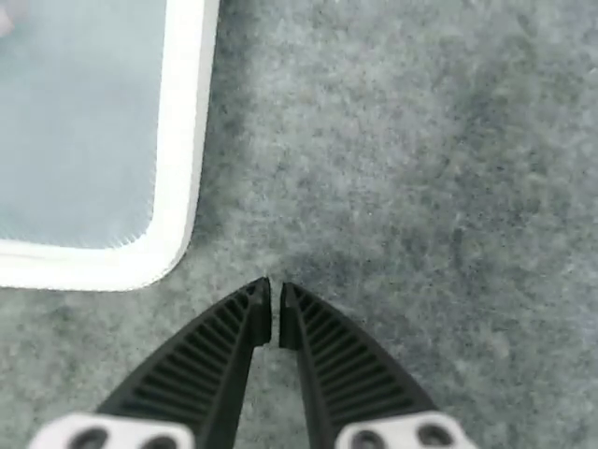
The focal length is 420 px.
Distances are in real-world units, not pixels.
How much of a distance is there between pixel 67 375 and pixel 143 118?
8.6cm

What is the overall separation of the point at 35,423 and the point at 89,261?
0.056 m

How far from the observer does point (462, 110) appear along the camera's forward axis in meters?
0.145

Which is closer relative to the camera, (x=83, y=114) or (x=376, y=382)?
(x=376, y=382)

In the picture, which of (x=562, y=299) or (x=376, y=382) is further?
(x=562, y=299)

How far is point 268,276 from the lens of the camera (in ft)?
0.457

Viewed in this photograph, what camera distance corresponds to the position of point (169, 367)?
0.093 metres

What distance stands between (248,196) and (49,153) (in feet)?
0.217

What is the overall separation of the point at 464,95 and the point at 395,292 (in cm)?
7.1

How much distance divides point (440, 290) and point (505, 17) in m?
0.098

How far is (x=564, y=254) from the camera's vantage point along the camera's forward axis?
14.1 centimetres

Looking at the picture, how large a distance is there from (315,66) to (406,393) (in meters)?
0.108

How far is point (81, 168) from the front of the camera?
0.447ft

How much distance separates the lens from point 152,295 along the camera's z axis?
13.9 centimetres

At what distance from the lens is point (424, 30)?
0.147 metres

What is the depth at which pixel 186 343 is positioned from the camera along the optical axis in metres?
0.099

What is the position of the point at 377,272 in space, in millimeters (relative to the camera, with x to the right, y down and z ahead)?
(24, 16, 140)

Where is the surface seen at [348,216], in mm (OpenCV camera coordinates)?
(14, -3, 141)

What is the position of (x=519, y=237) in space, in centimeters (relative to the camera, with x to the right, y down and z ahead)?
(7.1, 0.4, 14.1)

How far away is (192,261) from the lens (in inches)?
5.51
